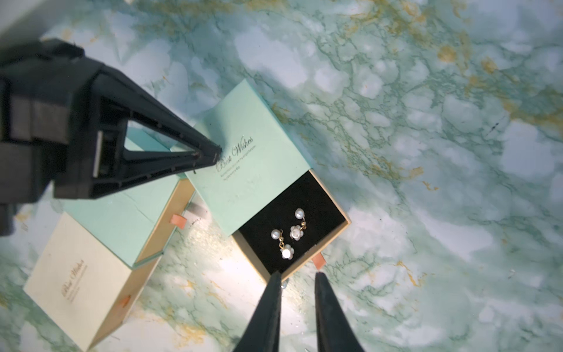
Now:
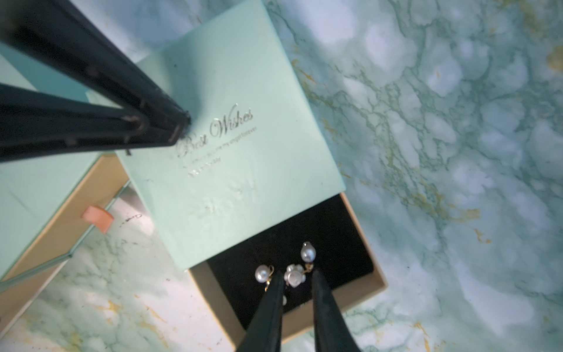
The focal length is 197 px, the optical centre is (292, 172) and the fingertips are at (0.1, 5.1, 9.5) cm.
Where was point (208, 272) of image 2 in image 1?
[242, 238]
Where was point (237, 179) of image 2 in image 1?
[250, 175]
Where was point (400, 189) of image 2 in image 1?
[360, 165]
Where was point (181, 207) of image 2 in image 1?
[222, 198]
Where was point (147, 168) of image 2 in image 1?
[203, 180]
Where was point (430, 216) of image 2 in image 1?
[386, 179]
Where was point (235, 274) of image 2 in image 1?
[259, 238]
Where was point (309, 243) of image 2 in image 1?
[300, 208]
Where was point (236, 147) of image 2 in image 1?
[246, 158]
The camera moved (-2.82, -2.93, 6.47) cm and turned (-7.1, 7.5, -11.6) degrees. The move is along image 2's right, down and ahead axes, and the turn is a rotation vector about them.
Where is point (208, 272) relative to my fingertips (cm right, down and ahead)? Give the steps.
In image 1: (242, 238)
Lens distortion: small
With the camera's turn undone = (242, 238) rotated by (7.1, -7.5, 11.6) degrees = (205, 200)
Parallax in y = 200 - 272 = -72 px
Pixels from centre = 200 - 172 = 28 px
Depth = (focal length · move down - pixels from centre · move ahead) / parallax = (197 · (-2.93) - 28 · 6.47) / (-72) = (-577.21 - 181.16) / (-72) = -758.37 / (-72) = 10.5 cm
Right of the camera ≈ -4.5 cm
Down from the camera ≈ 5.0 cm
From the fingertips = (right, down, depth) - fingertips = (-4.5, 5.0, 10.5) - (0.1, 5.1, 9.5) = (-4.6, -0.1, 1.0) cm
Would the fingertips close on that exact spot? maybe
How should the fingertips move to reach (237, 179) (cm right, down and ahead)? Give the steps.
In image 1: (250, 175)
Lens distortion: small
With the camera's turn undone = (250, 175) rotated by (7.1, -7.5, 11.6) degrees = (225, 139)
Parallax in y = 139 - 179 = -40 px
Pixels from centre = 139 - 172 = -33 px
Depth = (focal length · move down - pixels from centre · move ahead) / parallax = (197 · (-2.93) - (-33) · 6.47) / (-40) = (-577.21 - (-213.51)) / (-40) = -363.7 / (-40) = 9.1 cm
Right of the camera = (x - centre x) · depth / focal length = (237 - 292) · 9.1 / 197 = -2.5 cm
Down from the camera = (y - centre y) · depth / focal length = (179 - 172) · 9.1 / 197 = 0.3 cm
From the fingertips = (right, down, depth) - fingertips = (-2.5, 0.3, 9.1) - (0.1, 5.1, 9.5) = (-2.6, -4.8, -0.4) cm
Would the fingertips close on that exact spot? no
